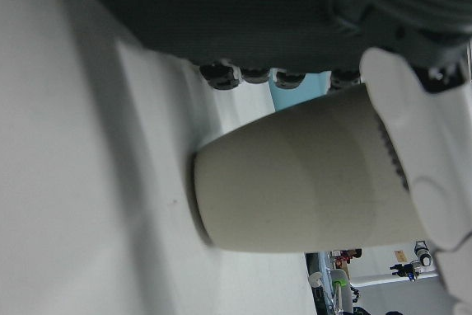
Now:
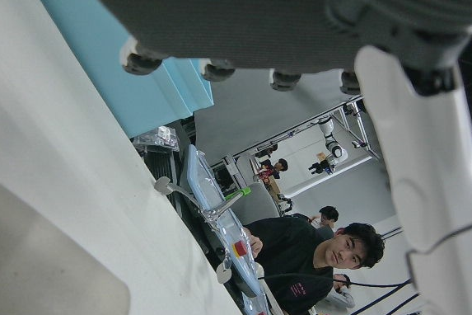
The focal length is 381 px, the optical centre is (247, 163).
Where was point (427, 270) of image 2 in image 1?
on the gripper
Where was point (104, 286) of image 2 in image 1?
out of view
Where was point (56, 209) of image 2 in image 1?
[282, 300]
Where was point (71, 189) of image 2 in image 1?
[286, 281]
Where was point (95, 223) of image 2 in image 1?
[292, 313]
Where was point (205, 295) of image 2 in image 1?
out of view
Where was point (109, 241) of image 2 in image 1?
out of view
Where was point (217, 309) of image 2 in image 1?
out of view
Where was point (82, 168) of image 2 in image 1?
[287, 261]
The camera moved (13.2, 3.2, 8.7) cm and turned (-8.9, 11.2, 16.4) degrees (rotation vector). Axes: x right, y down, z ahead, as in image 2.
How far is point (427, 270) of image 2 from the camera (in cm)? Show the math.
Match in image 1: it moves with the camera, so can't triangulate
Estimated depth ~ 8.0 cm
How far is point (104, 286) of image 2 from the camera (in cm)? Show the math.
Match in image 1: out of view, so can't triangulate
Estimated depth ~ 30.0 cm
